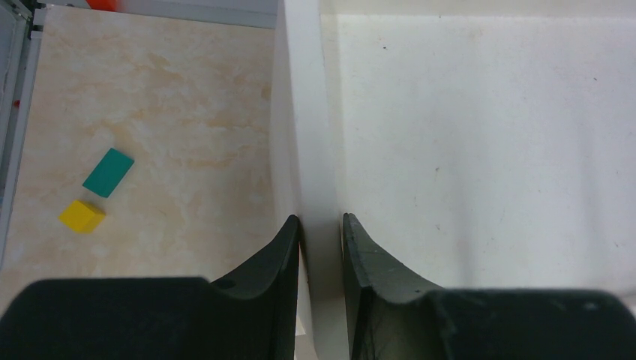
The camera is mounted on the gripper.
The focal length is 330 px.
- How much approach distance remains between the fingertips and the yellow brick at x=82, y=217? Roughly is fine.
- Approximately 10 cm.
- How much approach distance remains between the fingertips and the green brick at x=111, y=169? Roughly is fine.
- Approximately 15 cm.
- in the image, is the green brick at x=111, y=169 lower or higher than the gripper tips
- Higher.
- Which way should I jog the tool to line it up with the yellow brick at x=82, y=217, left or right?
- Left.
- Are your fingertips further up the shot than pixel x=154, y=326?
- Yes.
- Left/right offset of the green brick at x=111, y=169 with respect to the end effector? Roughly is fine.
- 23 cm left.
